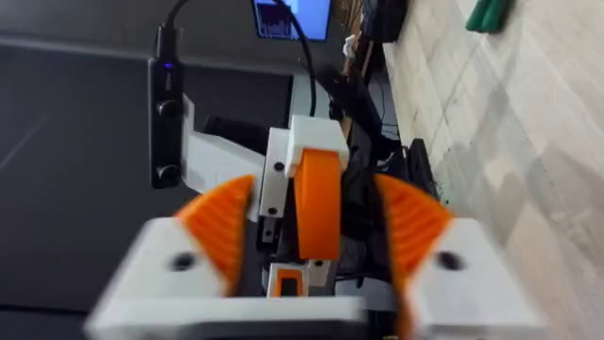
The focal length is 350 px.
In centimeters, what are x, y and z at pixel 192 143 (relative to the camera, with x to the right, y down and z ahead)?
(-10.2, -2.0, 31.2)

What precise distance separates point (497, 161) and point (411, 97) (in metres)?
0.266

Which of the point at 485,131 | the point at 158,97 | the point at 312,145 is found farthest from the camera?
the point at 485,131

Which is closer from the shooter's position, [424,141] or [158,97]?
[158,97]

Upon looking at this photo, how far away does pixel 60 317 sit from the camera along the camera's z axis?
2.055 m

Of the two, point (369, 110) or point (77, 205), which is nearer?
point (369, 110)

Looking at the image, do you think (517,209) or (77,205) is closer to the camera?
(517,209)

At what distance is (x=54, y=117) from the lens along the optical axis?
2.959 meters

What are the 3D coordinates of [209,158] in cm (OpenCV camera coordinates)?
(-8.7, -0.6, 30.8)

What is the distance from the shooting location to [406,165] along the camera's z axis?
1.633ft

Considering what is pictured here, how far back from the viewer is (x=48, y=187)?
2573mm

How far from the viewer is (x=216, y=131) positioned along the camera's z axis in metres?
0.337

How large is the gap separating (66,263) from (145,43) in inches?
83.62

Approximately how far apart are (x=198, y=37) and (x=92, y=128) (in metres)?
1.268

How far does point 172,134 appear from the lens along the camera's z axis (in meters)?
0.312

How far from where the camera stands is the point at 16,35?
11.020 ft

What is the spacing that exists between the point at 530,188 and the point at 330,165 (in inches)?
6.59

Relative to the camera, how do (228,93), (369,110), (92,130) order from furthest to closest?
(228,93) > (92,130) > (369,110)

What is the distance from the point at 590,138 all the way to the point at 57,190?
3.111m

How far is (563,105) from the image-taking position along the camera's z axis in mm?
230

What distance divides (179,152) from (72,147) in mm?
3049

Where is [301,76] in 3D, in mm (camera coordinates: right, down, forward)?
(-48, -886, 3487)

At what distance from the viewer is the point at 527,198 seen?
0.255 m
